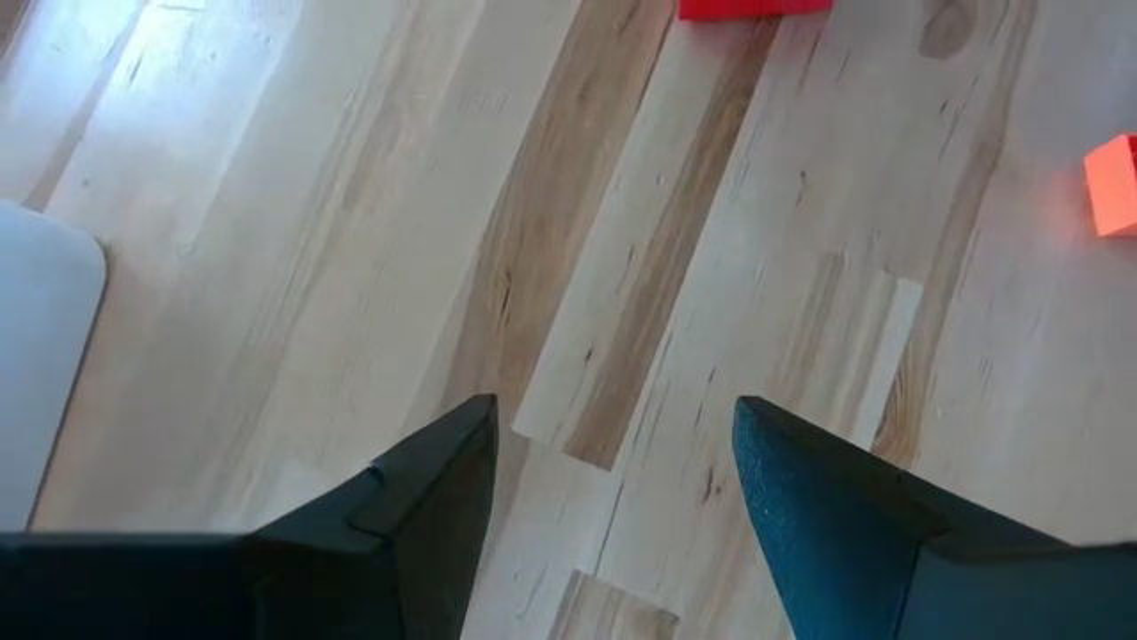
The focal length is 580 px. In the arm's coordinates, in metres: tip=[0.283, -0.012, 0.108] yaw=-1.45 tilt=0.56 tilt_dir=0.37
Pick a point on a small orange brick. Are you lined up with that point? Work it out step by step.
Small orange brick: at (1107, 162)
Where the gripper would land: (645, 431)
Gap right in the picture ≈ 0.170 m
Gap up in the picture ≈ 0.095 m
Picture right, in the arm's axes = (cos(yaw), sin(yaw)) = (cos(-1.45), sin(-1.45)) = (0.121, -0.993)
Picture up, in the arm's axes = (-sin(yaw), cos(yaw)) = (0.993, 0.121)
Move = gap right · picture right + gap up · picture up = 0.170 · (0.121, -0.993) + 0.095 · (0.993, 0.121) = (0.115, -0.157) m
Goal = tip + move = (0.283, -0.012) + (0.115, -0.157) = (0.398, -0.169) m
Distance to move = √(0.115² + (-0.157)²) = 0.195 m
Lined up (within 0.02 m)? 0.195 ≥ 0.02, so no
